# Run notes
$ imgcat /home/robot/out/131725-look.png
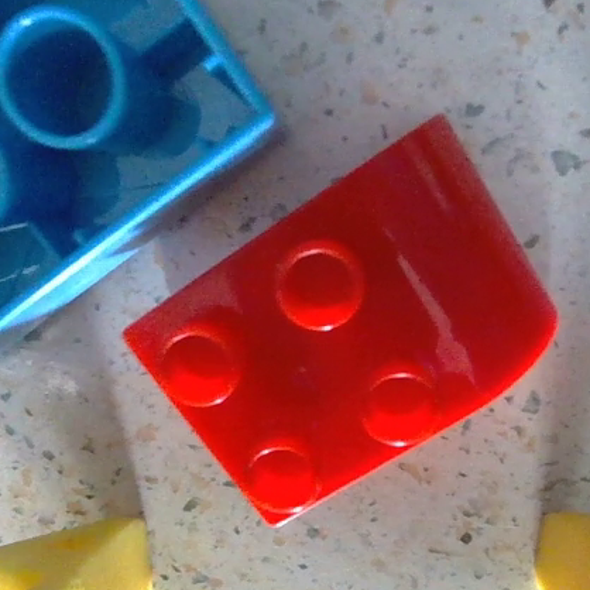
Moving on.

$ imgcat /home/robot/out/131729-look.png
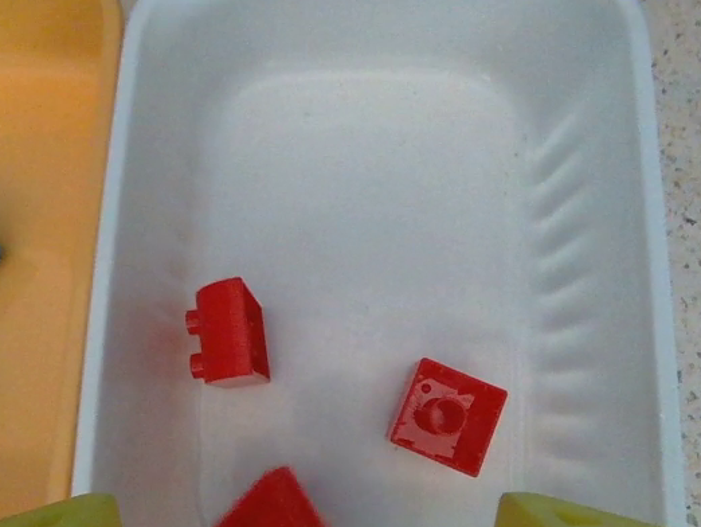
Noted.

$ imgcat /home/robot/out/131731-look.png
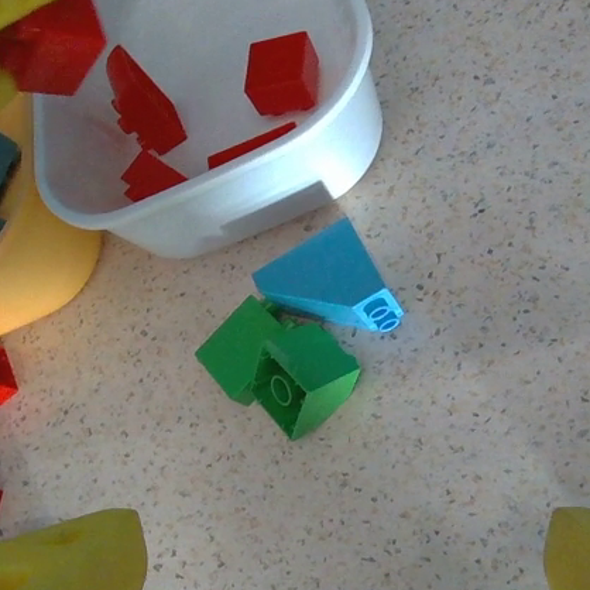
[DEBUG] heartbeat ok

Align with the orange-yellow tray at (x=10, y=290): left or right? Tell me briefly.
Should be left.

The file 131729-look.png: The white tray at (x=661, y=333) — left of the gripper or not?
No

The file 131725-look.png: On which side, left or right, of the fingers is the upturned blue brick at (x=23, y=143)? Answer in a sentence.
Pretty sure it's left.

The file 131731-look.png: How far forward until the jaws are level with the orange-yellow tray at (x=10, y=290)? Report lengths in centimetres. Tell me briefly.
18.1 cm in the pointing direction.

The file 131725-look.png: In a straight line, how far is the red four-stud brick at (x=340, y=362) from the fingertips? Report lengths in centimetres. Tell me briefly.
4.4 cm, roughly.

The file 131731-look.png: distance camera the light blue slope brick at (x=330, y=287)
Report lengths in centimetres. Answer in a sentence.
It's 22.1 cm away.

